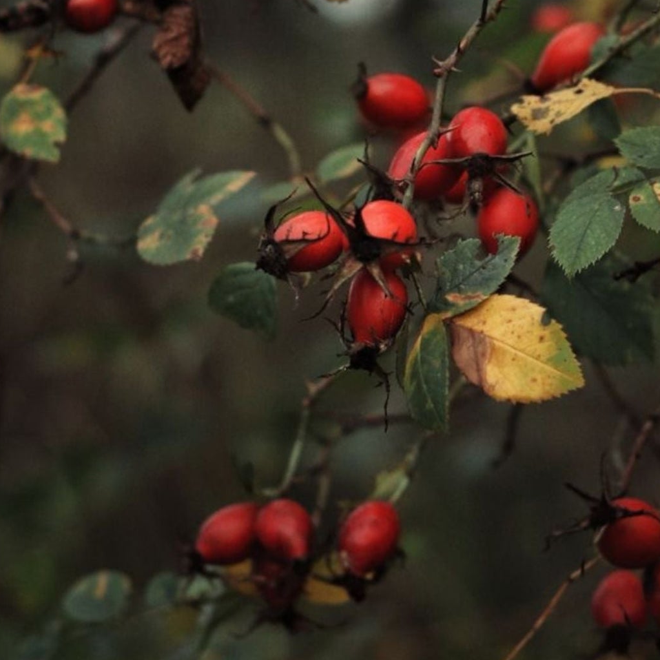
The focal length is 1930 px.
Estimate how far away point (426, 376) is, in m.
0.31
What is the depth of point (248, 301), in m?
0.37
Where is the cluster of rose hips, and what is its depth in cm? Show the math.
Location: (296, 548)
Edges: (194, 548), (397, 548)
Size in the image = 397 − 194 = 203 px
Actual size ≈ 4.0 cm
Distance from the camera = focal length × actual size ÷ size in the image = 1930 × 4.0 ÷ 203 = 38.0 cm
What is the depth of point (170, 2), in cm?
39.6
